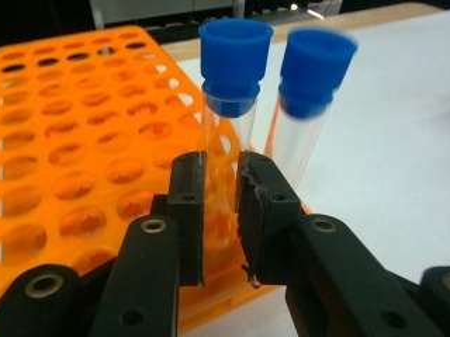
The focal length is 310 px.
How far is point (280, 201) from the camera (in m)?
0.072
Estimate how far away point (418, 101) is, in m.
0.262
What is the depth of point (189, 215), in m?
0.077
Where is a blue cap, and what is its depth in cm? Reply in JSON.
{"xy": [234, 59], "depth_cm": 5.6}
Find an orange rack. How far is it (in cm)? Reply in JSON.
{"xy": [93, 101], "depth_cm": 18.8}
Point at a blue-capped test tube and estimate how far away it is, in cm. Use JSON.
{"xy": [321, 51], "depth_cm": 6.9}
